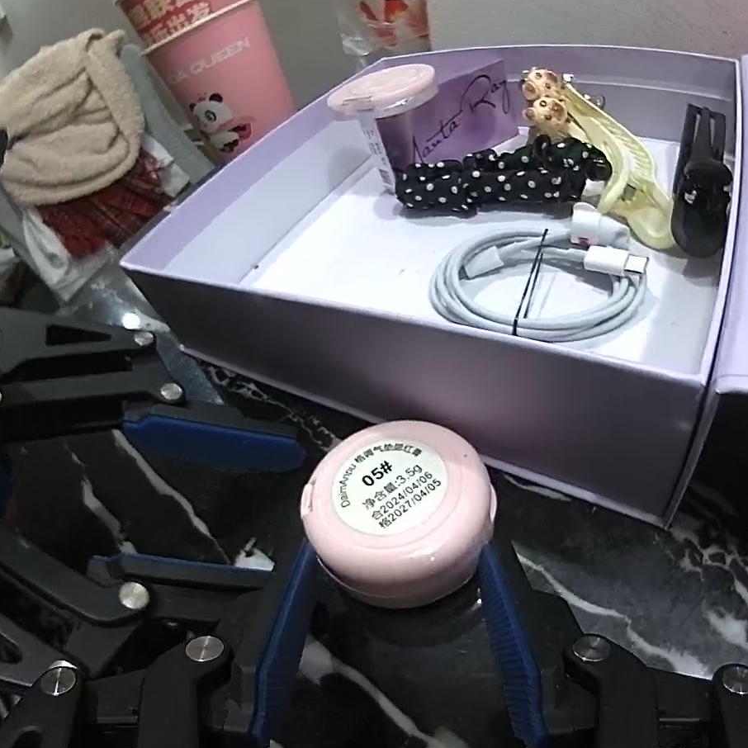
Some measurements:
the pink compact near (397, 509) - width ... 4.5 cm
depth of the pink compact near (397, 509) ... 11.8 cm
